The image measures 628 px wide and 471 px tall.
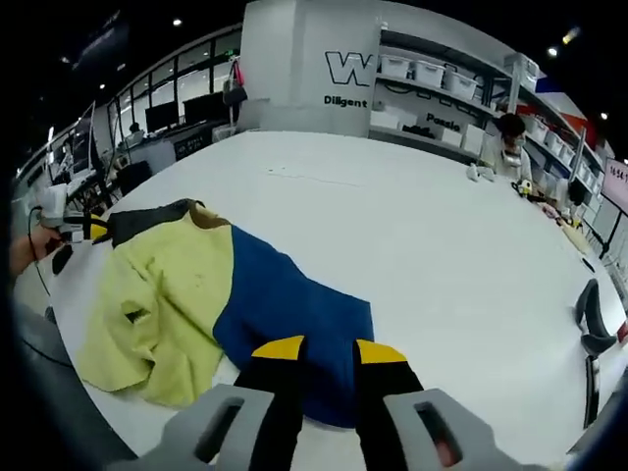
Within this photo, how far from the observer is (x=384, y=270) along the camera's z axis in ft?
0.834

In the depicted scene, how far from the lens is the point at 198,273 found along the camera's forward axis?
22.2 cm

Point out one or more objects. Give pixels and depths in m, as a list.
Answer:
- blue sleeve (294, 319): 0.178 m

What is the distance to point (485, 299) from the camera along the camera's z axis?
0.715 ft

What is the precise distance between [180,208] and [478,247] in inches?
21.95

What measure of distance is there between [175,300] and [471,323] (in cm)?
33.8

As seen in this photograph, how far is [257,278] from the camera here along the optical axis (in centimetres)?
22.4

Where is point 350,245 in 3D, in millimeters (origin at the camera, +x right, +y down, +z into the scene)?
(34, 0, 287)

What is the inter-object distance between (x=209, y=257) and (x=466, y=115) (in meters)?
3.006

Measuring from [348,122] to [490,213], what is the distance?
2360mm

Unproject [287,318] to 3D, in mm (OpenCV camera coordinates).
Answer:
(-36, 66, 178)

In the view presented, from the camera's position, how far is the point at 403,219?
351 mm

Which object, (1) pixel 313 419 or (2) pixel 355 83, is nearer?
(1) pixel 313 419

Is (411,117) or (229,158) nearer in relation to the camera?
(229,158)

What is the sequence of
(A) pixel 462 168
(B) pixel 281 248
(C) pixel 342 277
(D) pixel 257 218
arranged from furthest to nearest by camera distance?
(A) pixel 462 168 > (D) pixel 257 218 > (B) pixel 281 248 > (C) pixel 342 277

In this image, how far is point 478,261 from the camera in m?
0.277

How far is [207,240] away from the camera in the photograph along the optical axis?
262mm

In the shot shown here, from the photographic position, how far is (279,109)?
99.1 cm
